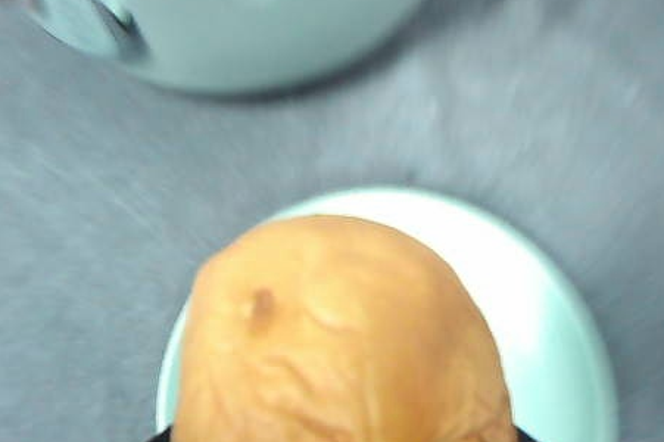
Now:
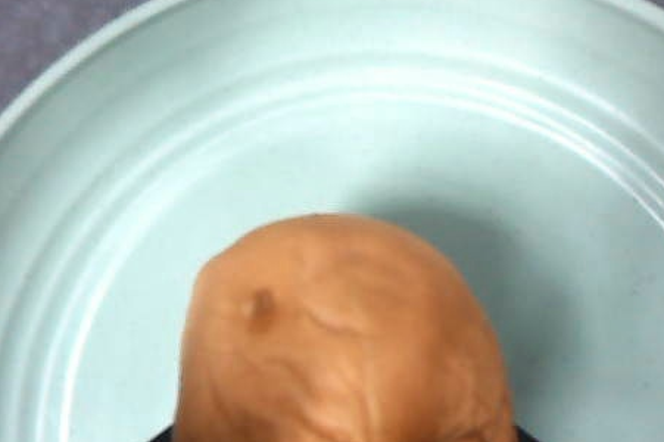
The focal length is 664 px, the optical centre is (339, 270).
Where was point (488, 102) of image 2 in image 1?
[471, 274]
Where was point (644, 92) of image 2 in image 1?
[531, 290]
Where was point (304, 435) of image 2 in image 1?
moved
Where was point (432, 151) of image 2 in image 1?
hidden
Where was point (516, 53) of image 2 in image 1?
[487, 259]
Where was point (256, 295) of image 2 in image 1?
moved
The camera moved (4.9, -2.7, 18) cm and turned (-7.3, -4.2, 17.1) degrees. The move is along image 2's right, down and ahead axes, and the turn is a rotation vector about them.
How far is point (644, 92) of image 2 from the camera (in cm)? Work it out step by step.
Same point in image 1: (531, 290)
Lens distortion: small
Without the rotation = (531, 290) rotated by (7.3, 4.2, -17.1) degrees = (571, 139)
Disparity in x = 571 - 644 = -73 px
Pixels from centre = 571 - 339 = 232 px
Depth = (focal length * move right - pixels from centre * move ahead) / disparity = (664 * 4.9 - 232 * 18) / (-73) = (3253.6 - 4176) / (-73) = -922.4 / (-73) = 12.6 cm
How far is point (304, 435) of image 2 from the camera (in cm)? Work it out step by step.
Same point in image 1: it moved, so can't triangulate
Depth ≈ 8.1 cm
